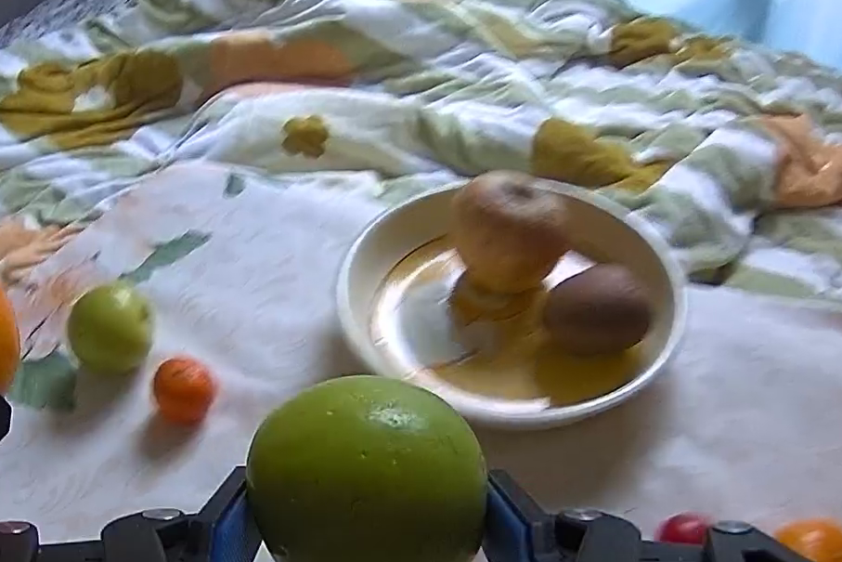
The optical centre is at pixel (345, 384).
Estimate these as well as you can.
in camera coordinates (x right, y down, z forward), what is the position of the apple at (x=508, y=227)? use inches.
=> 3.0, -1.9, 14.4
Roughly where is the kiwi relative to the camera, in inches? Use x right, y down, z forward for the axes and give x, y, z.
=> 4.6, -0.1, 13.4
